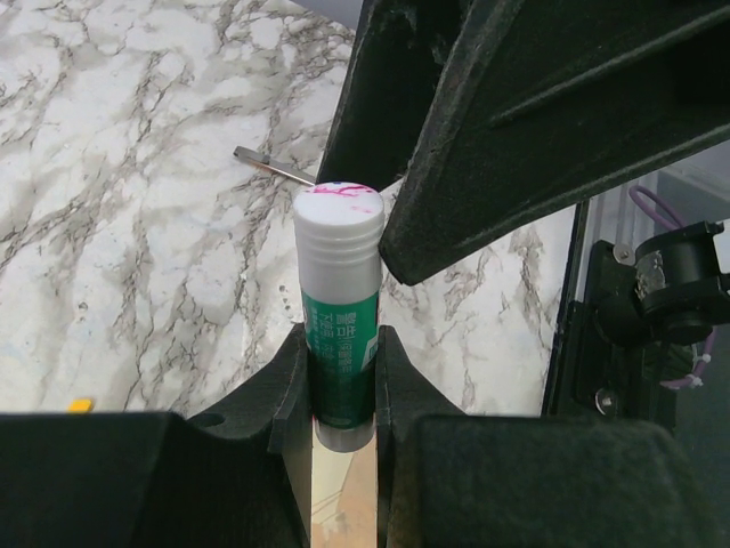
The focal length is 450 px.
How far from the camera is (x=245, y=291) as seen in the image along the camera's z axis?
16.17 inches

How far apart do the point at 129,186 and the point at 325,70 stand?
27.0 centimetres

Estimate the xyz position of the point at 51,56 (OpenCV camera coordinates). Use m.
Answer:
(-0.335, -0.235, 0.467)

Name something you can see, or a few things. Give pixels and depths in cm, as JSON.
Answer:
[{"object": "green glue stick", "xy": [339, 314], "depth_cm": 10.2}]

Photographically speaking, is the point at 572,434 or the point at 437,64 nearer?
the point at 572,434

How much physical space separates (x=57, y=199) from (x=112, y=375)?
17.7cm

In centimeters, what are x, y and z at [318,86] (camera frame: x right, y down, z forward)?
(-6.0, -23.1, 53.2)

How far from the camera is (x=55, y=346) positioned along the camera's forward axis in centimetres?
35.7

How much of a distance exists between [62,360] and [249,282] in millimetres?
160

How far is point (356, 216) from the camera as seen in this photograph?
3.60 inches

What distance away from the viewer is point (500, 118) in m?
0.087

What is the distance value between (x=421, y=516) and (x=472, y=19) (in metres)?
0.083

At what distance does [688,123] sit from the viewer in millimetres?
93

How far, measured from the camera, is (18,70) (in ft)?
1.480

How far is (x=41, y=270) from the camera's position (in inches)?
14.90

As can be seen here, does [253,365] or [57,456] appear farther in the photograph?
[253,365]

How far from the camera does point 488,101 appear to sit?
0.085 meters

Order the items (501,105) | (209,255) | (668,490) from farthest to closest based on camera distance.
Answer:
(209,255), (501,105), (668,490)
